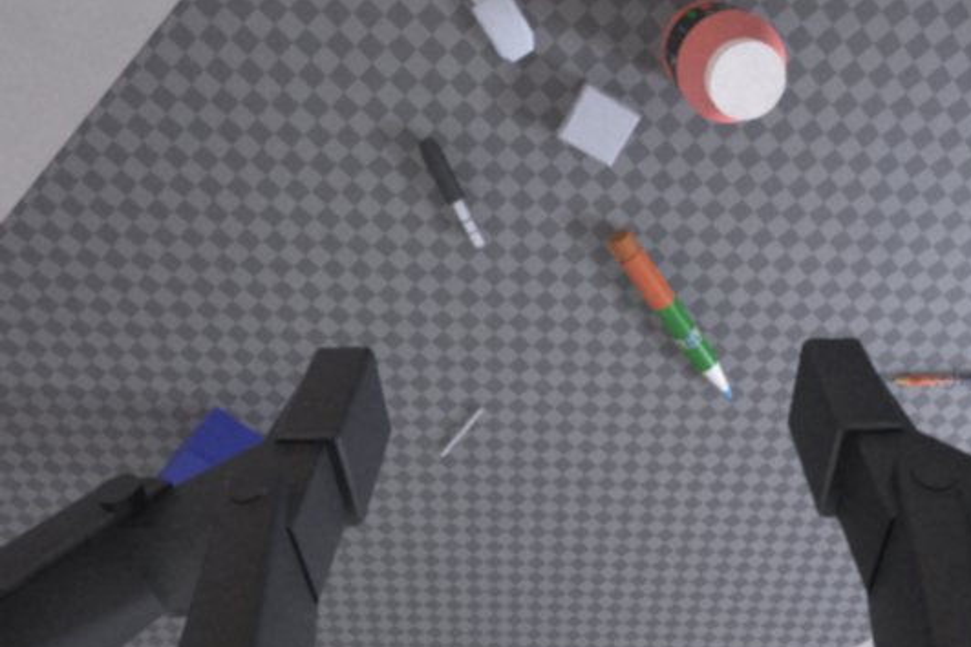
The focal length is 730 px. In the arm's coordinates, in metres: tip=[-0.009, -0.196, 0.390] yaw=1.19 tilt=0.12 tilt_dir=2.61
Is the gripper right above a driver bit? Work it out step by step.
Driver bit: pixel (459, 434)
Going straight down, the gripper lands at: (572, 69)
Gap right in the image ~ -0.080 m
Gap up in the image ~ -0.230 m
Image right, in the arm's axes = (cos(yaw), sin(yaw)) = (cos(1.19), sin(1.19)) = (0.372, 0.928)
Image up, in the arm's axes = (-sin(yaw), cos(yaw)) = (-0.928, 0.372)
Move = gap right * image right + gap up * image up = -0.080 * (0.372, 0.928) + (-0.230) * (-0.928, 0.372) = (0.184, -0.160) m
New position = tip + move = (-0.009, -0.196) + (0.184, -0.160) = (0.175, -0.356) m
Length of the move = sqrt(0.184**2 + (-0.160)**2) = 0.244 m
Lined up (within 0.02 m)? 0.244 >= 0.02, so no
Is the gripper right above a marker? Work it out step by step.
Marker: pixel (666, 306)
Going straight down, the gripper lands at: (572, 69)
Gap right in the image ~ 0.053 m
Gap up in the image ~ -0.132 m
Image right, in the arm's axes = (cos(yaw), sin(yaw)) = (cos(1.19), sin(1.19)) = (0.372, 0.928)
Image up, in the arm's axes = (-sin(yaw), cos(yaw)) = (-0.928, 0.372)
Move = gap right * image right + gap up * image up = 0.053 * (0.372, 0.928) + (-0.132) * (-0.928, 0.372) = (0.142, 0.000) m
New position = tip + move = (-0.009, -0.196) + (0.142, 0.000) = (0.133, -0.196) m
Length of the move = sqrt(0.142**2 + 0.000**2) = 0.142 m
Lined up (within 0.02 m)? 0.142 >= 0.02, so no
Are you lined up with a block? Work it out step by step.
Block: pixel (598, 123)
Going straight down, the gripper lands at: (572, 69)
Gap right in the image ~ 0.013 m
Gap up in the image ~ -0.024 m
Image right, in the arm's axes = (cos(yaw), sin(yaw)) = (cos(1.19), sin(1.19)) = (0.372, 0.928)
Image up, in the arm's axes = (-sin(yaw), cos(yaw)) = (-0.928, 0.372)
Move = gap right * image right + gap up * image up = 0.013 * (0.372, 0.928) + (-0.024) * (-0.928, 0.372) = (0.027, 0.003) m
New position = tip + move = (-0.009, -0.196) + (0.027, 0.003) = (0.018, -0.193) m
Length of the move = sqrt(0.027**2 + 0.003**2) = 0.027 m
Lined up (within 0.02 m)? 0.027 >= 0.02, so no
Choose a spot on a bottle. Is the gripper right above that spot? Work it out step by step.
Bottle: pixel (725, 61)
Going straight down, the gripper lands at: (572, 69)
Gap right in the image ~ 0.060 m
Gap up in the image ~ 0.017 m
Image right, in the arm's axes = (cos(yaw), sin(yaw)) = (cos(1.19), sin(1.19)) = (0.372, 0.928)
Image up, in the arm's axes = (-sin(yaw), cos(yaw)) = (-0.928, 0.372)
Move = gap right * image right + gap up * image up = 0.060 * (0.372, 0.928) + 0.017 * (-0.928, 0.372) = (0.007, 0.062) m
New position = tip + move = (-0.009, -0.196) + (0.007, 0.062) = (-0.002, -0.134) m
Length of the move = sqrt(0.007**2 + 0.062**2) = 0.062 m
Lined up (within 0.02 m)? 0.062 >= 0.02, so no
